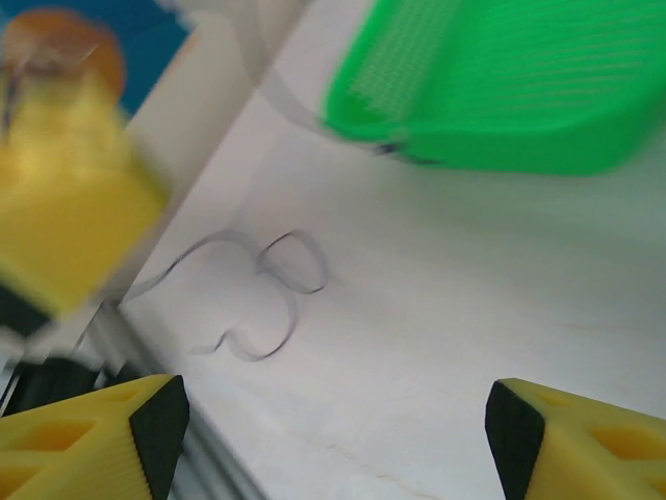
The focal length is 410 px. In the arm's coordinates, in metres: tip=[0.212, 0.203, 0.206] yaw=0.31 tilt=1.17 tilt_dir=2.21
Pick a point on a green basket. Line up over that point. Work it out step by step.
Green basket: at (516, 85)
Where the gripper would land: (548, 470)
Offset right in the image: about 0.054 m, ignoring height (the point only appears left of the landing spot because of the viewpoint)
Offset up in the image: about 0.297 m
Image right, in the arm's axes = (cos(yaw), sin(yaw)) = (cos(0.31), sin(0.31)) = (0.952, 0.305)
Image up, in the arm's axes = (-sin(yaw), cos(yaw)) = (-0.305, 0.952)
Move = offset right * image right + offset up * image up = 0.054 * (0.952, 0.305) + 0.297 * (-0.305, 0.952) = (-0.039, 0.299) m
Target = tip + move = (0.212, 0.203) + (-0.039, 0.299) = (0.173, 0.502) m
Length of the move = sqrt((-0.039)^2 + 0.299^2) = 0.302 m
Lined up to begin with (within 0.02 m)? 0.302 >= 0.02, so no
